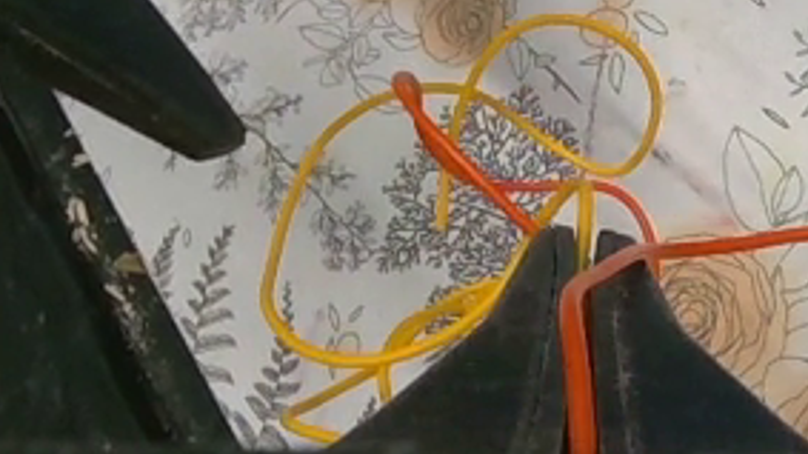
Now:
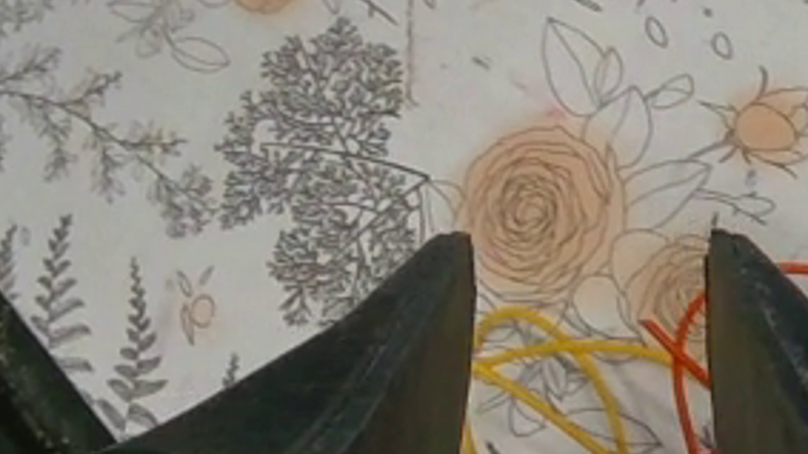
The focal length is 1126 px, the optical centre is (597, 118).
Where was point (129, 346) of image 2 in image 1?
[271, 367]
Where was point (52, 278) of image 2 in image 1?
[207, 284]
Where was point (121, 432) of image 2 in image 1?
[252, 445]
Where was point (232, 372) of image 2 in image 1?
[369, 412]
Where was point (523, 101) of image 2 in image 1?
[697, 204]
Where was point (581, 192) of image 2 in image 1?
[743, 307]
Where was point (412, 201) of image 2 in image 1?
hidden
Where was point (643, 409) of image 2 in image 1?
out of view
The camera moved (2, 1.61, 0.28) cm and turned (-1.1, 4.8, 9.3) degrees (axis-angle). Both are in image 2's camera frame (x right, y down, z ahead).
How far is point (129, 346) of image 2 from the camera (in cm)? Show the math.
Same point in image 1: (271, 367)
Lens distortion: small
Corrected for the turn = (271, 367) rotated by (1.1, -4.8, -9.3) degrees = (213, 409)
Shift in x = 213 − 129 = 84 px
Pixels from centre = 213 − 597 = -384 px
Depth = (focal length × move right − pixels from centre × move ahead) ÷ shift = (1126 × 2 − (-384) × 0.28) ÷ 84 = (2252 − (-107.52)) ÷ 84 = 2359.52 ÷ 84 = 28.1 cm
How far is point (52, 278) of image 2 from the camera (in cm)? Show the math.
Same point in image 1: (207, 284)
Lens distortion: small
Corrected for the turn = (207, 284) rotated by (1.1, -4.8, -9.3) degrees = (131, 337)
Shift in x = 131 − 52 = 79 px
Pixels from centre = 131 − 597 = -466 px
Depth = (focal length × move right − pixels from centre × move ahead) ÷ shift = (1126 × 2 − (-466) × 0.28) ÷ 79 = (2252 − (-130.48)) ÷ 79 = 2382.48 ÷ 79 = 30.2 cm
